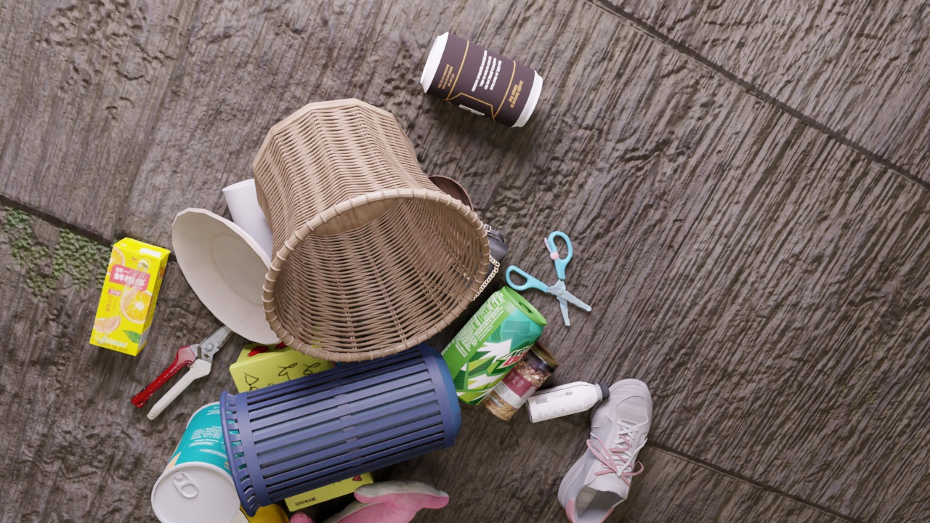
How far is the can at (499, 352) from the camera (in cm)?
86.9
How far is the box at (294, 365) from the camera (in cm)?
87.5
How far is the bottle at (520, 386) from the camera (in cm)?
90.4
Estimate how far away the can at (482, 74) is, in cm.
77.3
